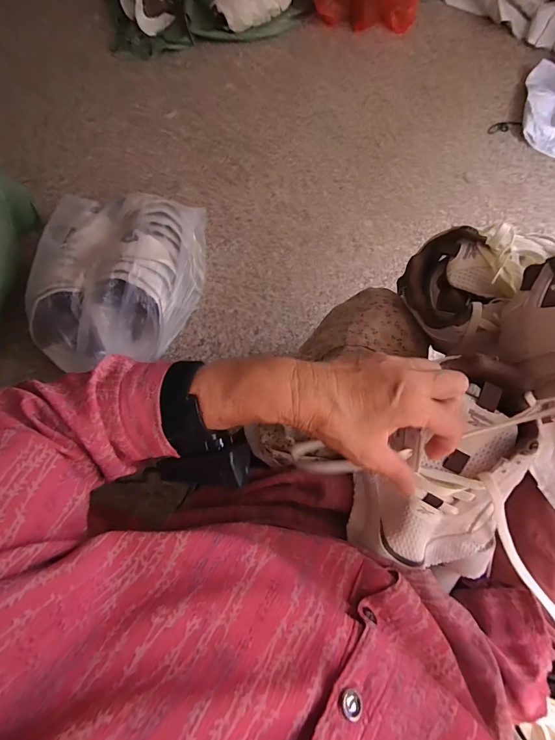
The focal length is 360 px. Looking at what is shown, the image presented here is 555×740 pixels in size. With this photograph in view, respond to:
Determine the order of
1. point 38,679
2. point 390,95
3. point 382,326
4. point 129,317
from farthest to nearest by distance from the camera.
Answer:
point 390,95 → point 129,317 → point 382,326 → point 38,679

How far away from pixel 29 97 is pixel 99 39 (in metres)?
0.326

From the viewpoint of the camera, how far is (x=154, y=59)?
1.202 metres

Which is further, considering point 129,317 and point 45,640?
point 129,317

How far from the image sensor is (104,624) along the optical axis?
193 mm

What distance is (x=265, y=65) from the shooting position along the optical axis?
1.224 metres

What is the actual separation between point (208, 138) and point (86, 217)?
497 mm

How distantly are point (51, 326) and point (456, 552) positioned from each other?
816 mm

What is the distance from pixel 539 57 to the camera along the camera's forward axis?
3.969 ft

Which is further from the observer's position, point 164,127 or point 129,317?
point 164,127

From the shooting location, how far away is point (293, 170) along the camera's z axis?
106.6cm

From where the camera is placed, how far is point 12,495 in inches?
8.14

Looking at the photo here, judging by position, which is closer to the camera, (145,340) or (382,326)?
(382,326)

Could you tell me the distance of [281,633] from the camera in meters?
0.207

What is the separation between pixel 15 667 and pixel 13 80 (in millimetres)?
1598

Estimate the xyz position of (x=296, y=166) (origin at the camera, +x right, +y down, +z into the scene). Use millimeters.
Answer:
(57, -603, 1069)

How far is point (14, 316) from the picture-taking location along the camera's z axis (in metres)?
0.846

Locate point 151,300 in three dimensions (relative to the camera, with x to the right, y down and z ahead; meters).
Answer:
(-0.261, -0.144, 0.749)

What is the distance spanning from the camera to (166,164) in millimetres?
1063

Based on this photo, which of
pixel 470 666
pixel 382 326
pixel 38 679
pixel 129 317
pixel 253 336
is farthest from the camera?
pixel 253 336

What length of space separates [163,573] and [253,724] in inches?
3.53

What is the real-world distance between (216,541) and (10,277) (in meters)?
0.859

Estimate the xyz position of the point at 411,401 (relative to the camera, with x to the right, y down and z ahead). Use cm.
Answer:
(8.9, 2.1, 24.1)
